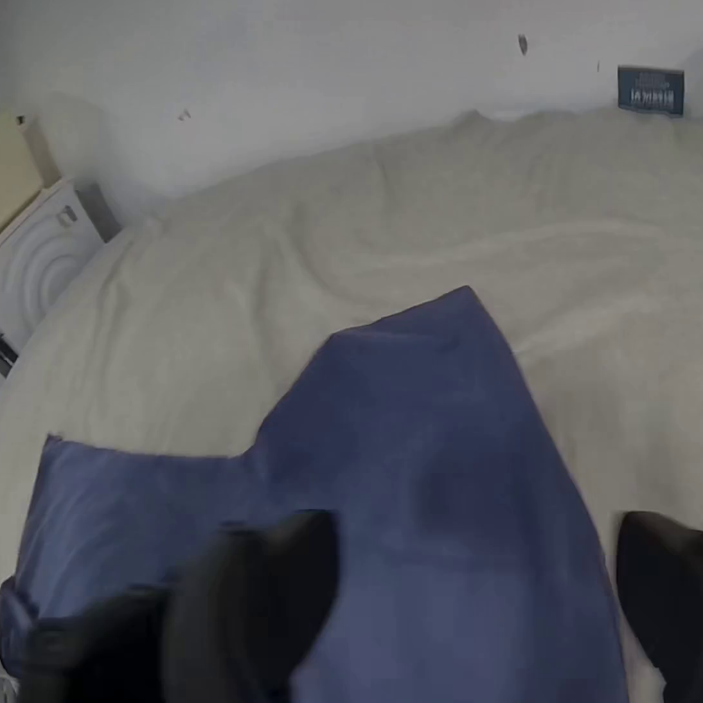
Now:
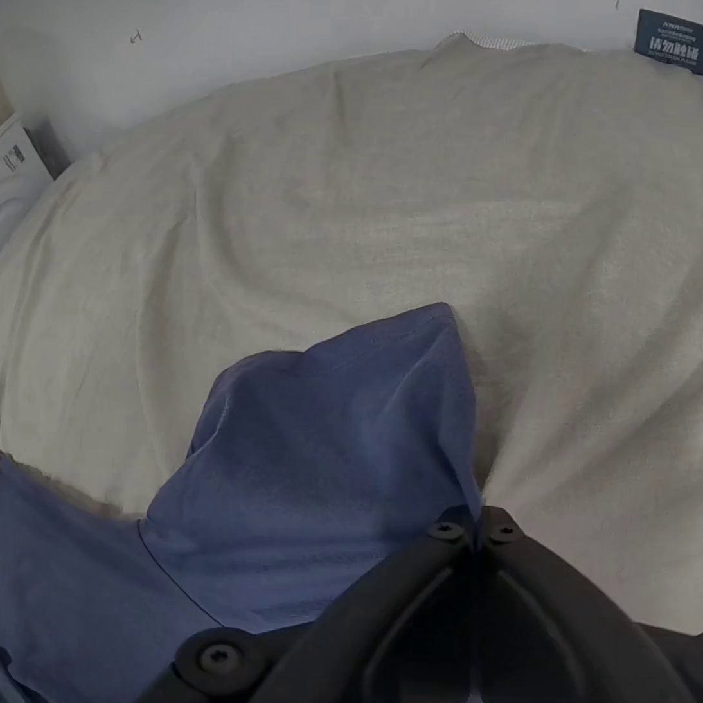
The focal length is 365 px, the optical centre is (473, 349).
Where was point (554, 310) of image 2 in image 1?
[561, 293]
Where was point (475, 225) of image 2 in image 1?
[502, 249]
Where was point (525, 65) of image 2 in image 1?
[528, 131]
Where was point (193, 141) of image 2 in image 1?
[255, 206]
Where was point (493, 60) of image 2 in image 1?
[501, 130]
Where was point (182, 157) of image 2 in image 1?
[249, 218]
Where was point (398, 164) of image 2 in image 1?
[440, 215]
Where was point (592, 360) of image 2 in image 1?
[590, 318]
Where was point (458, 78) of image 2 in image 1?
[475, 148]
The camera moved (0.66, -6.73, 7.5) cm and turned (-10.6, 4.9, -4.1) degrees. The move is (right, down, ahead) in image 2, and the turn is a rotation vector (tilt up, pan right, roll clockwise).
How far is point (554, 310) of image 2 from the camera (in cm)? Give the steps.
Match in image 1: (561, 293)
Lens distortion: small
Without the rotation = (561, 293) rotated by (10.6, -4.9, 4.1) degrees = (538, 228)
Disparity in y = 228 - 310 = -82 px
Pixels from centre = 228 - 349 = -121 px
Depth = (focal length * move down - pixels from centre * move ahead) / disparity = (365 * (-6.73) - (-121) * 7.5) / (-82) = (-2456.45 - (-907.5)) / (-82) = -1548.95 / (-82) = 18.9 cm
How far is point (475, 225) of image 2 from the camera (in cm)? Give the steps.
Match in image 1: (502, 249)
Lens distortion: small
Without the rotation = (502, 249) rotated by (10.6, -4.9, 4.1) degrees = (482, 174)
Disparity in y = 174 - 225 = -51 px
Pixels from centre = 174 - 349 = -175 px
Depth = (focal length * move down - pixels from centre * move ahead) / disparity = (365 * (-6.73) - (-175) * 7.5) / (-51) = (-2456.45 - (-1312.5)) / (-51) = -1143.95 / (-51) = 22.4 cm
